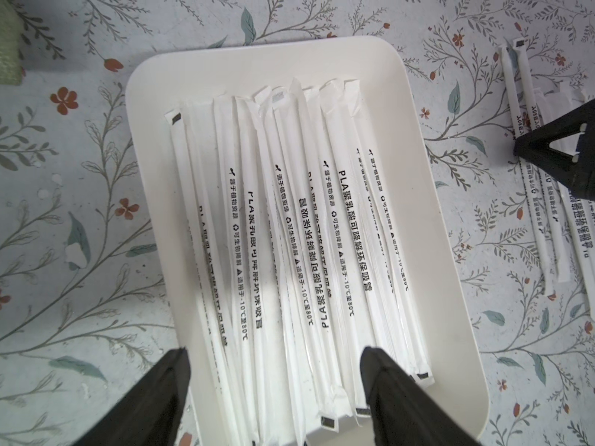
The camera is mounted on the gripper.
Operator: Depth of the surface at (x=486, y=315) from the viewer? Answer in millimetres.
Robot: 238 mm
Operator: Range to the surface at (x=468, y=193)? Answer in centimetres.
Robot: 24 cm
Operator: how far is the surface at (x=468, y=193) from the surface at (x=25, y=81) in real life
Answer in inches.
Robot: 14 in
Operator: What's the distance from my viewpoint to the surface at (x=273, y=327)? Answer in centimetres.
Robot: 17 cm
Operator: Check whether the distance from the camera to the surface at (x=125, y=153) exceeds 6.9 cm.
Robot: Yes
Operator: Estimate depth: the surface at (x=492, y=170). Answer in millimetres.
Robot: 256 mm
